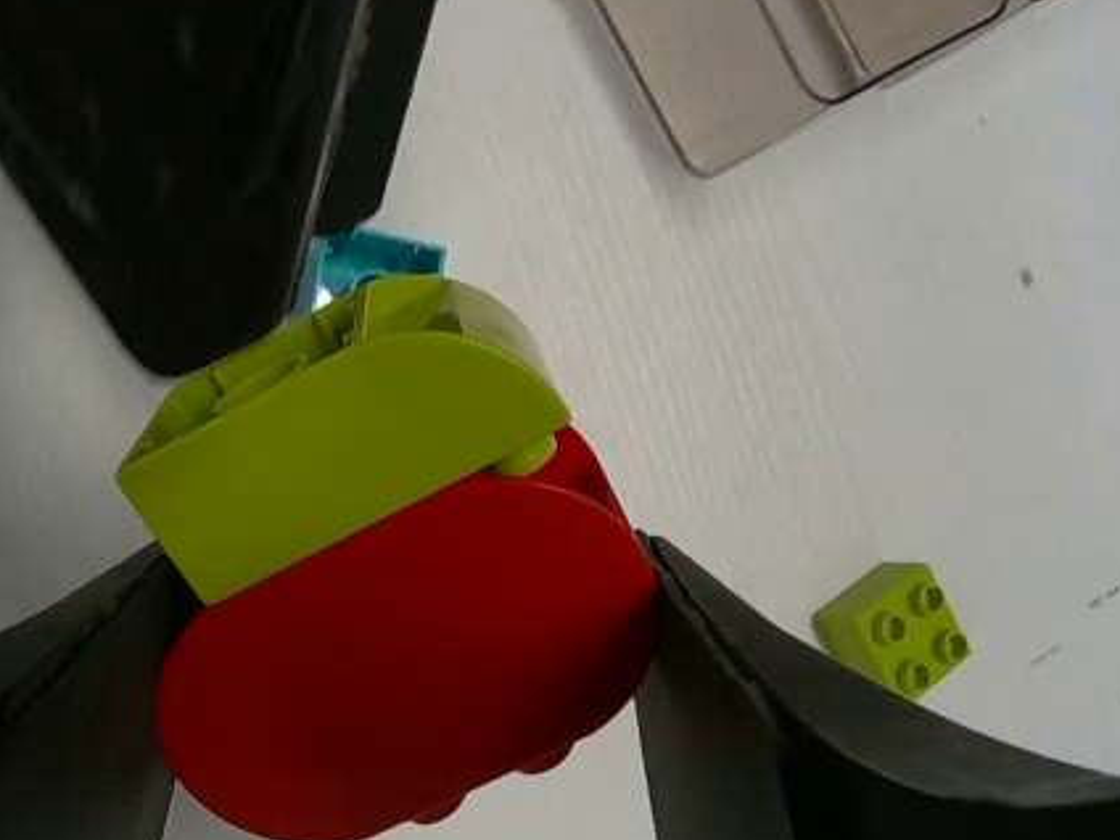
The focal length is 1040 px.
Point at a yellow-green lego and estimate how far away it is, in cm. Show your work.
Position in the image: (891, 627)
Endpoints: (858, 581), (934, 682)
Span in the image = sqrt((934 - 858)**2 + (682 - 581)**2) = 126 px
Physical span ~ 3.5 cm
Depth = focal length * physical span / span in the image = 1040 * 3.5 / 126 = 28.9 cm
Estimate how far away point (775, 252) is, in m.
0.321
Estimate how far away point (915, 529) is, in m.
0.328
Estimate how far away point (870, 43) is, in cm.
34.0
